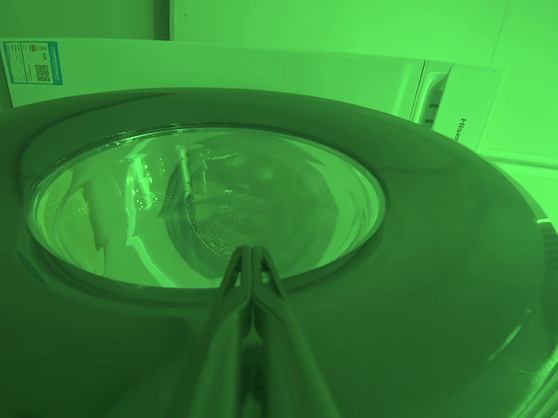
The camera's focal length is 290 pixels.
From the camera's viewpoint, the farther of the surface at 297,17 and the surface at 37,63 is the surface at 297,17.
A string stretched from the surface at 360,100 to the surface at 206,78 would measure 9.2 inches.
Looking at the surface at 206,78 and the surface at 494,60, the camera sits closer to the surface at 206,78.
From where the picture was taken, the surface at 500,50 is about 39.1 inches away.
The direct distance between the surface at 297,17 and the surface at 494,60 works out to 25.8 inches.
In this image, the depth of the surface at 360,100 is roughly 17.7 inches.
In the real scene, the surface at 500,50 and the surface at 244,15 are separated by 33.2 inches, point to point.
